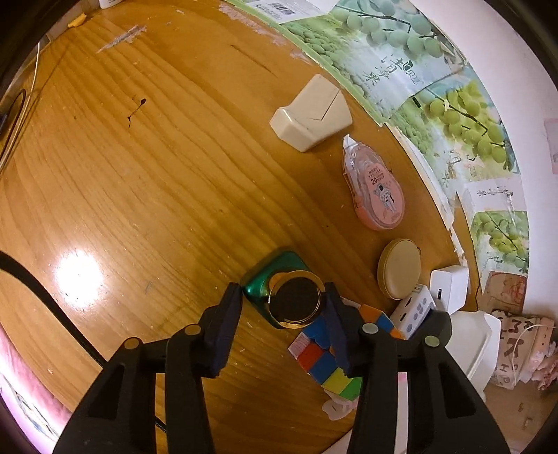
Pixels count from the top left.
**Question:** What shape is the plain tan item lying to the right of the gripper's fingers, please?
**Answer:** Round, like a disc

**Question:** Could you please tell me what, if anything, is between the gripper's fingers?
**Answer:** A green object with a gold ring around its dark top is between the fingers.

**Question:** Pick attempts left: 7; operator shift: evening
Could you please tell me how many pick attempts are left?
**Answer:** 7 pick attempts

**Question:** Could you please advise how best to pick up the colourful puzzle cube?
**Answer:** Gently grip two opposite sides

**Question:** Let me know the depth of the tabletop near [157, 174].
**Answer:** Somewhere near 11.9cm.

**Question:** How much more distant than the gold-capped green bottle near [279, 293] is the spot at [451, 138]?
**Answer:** Something like 9.6cm.

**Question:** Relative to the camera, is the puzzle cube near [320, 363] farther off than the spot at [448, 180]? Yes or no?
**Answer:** No

